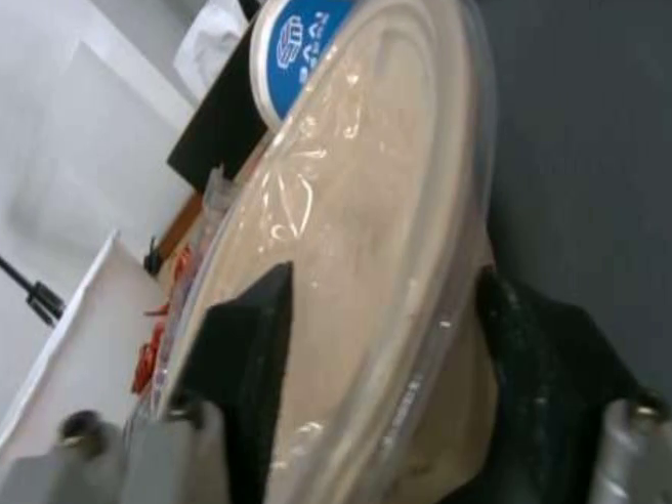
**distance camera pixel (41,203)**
roughly 86 cm

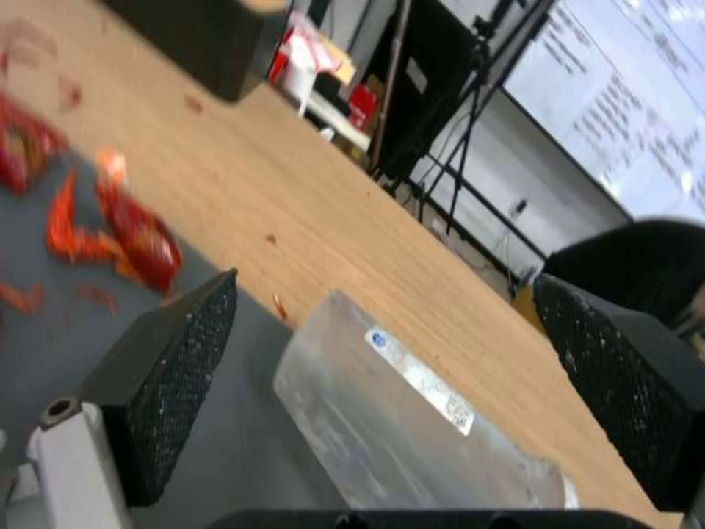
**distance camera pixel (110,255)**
roughly 19 cm

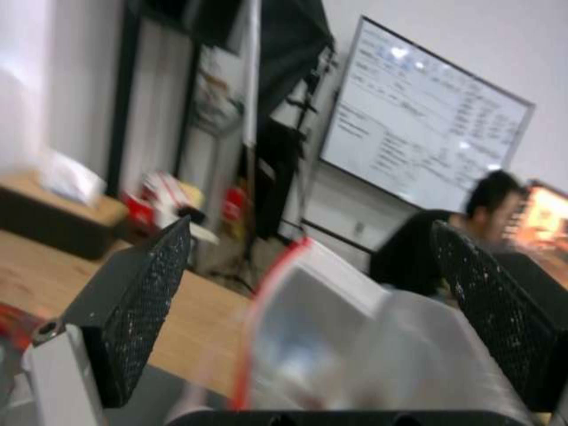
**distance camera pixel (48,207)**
roughly 58 cm

